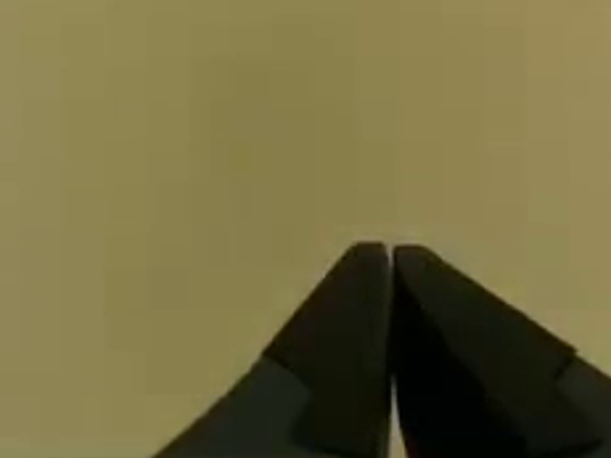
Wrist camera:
The real-world distance between the spot at x=292, y=202 and the spot at x=570, y=427 is approximately 8 cm.
The real-world distance between the spot at x=448, y=101 and the spot at x=281, y=263 is approximately 4 cm.
The real-world distance between the spot at x=191, y=242 and the spot at x=437, y=54 is approximately 5 cm.
Relative to the camera, the spot at x=501, y=91 sits at a depth of 13 cm.
The distance between the lens and the spot at x=448, y=101 is 13 cm.
Of the spot at x=570, y=427 and the spot at x=292, y=202, the more distant from the viewpoint is the spot at x=292, y=202.
The distance between the lens and the spot at x=437, y=54 is 13 cm.
